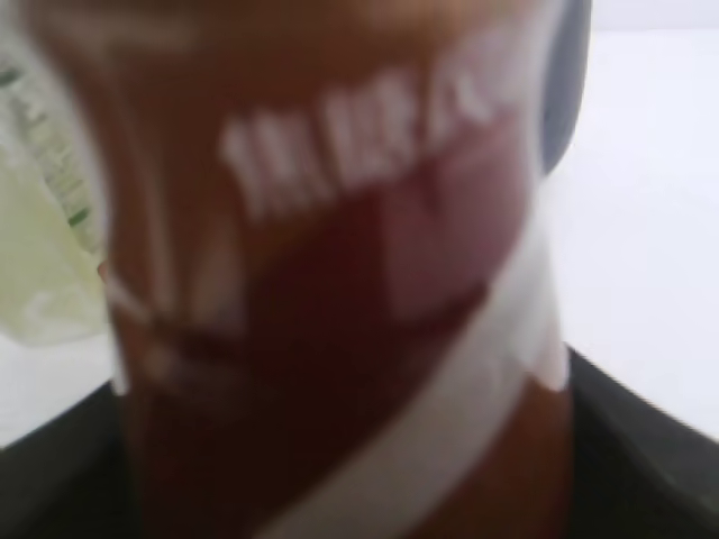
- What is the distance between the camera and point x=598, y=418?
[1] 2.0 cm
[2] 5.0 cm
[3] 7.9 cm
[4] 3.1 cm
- 3
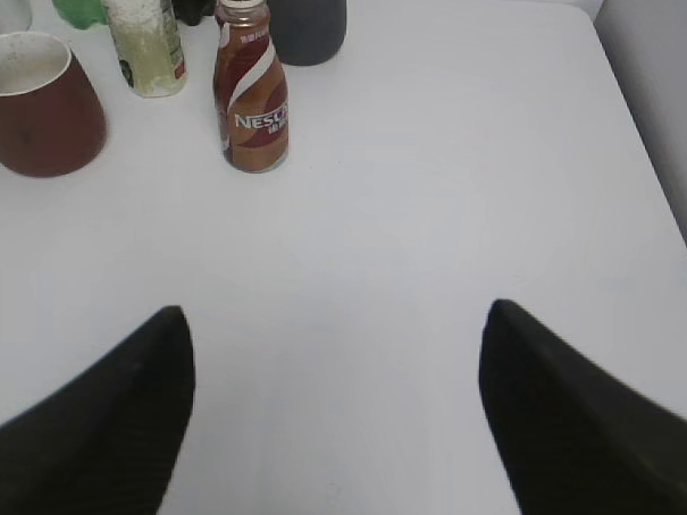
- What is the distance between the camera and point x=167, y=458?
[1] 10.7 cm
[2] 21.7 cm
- 1
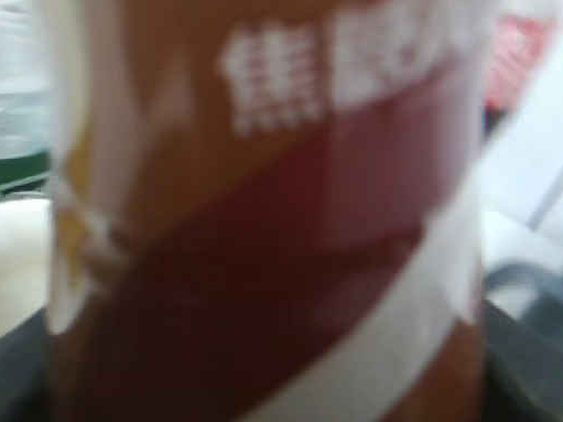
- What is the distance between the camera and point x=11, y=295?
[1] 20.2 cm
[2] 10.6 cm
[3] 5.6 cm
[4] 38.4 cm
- 1
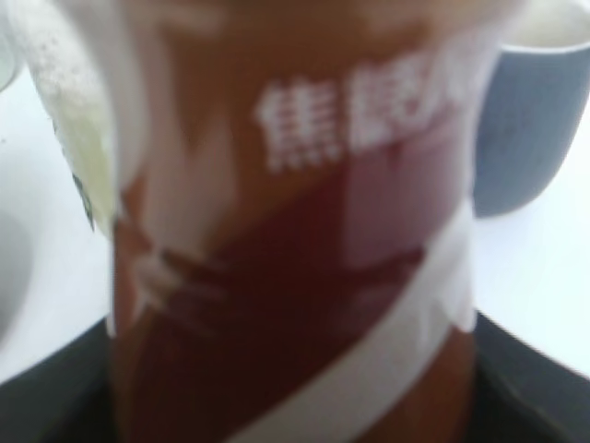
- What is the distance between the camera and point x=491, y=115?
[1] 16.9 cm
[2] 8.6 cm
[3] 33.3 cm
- 1
